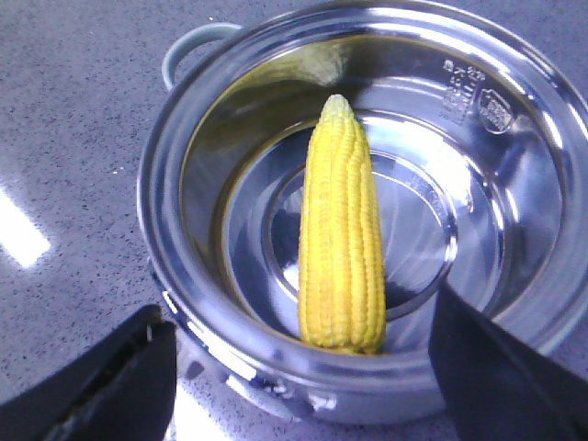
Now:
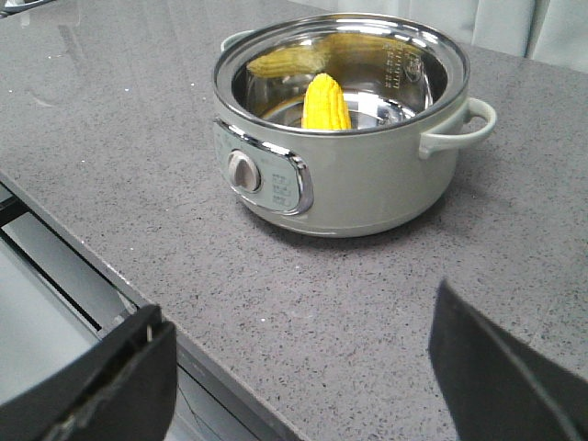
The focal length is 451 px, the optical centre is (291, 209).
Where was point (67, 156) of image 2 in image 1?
out of view
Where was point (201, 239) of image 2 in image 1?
hidden
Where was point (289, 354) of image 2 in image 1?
out of view
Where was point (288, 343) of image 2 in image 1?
out of view
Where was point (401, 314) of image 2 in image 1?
out of view
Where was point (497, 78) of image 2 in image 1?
out of view
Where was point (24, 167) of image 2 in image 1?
out of view
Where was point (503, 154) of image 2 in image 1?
out of view
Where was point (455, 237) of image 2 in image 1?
hidden
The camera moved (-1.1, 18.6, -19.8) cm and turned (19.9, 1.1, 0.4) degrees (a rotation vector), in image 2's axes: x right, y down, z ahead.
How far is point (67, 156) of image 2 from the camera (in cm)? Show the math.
In image 1: out of view, so can't triangulate
Depth ≈ 58.5 cm
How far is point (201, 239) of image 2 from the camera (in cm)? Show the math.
In image 1: hidden, so can't triangulate
Depth ≈ 46.1 cm
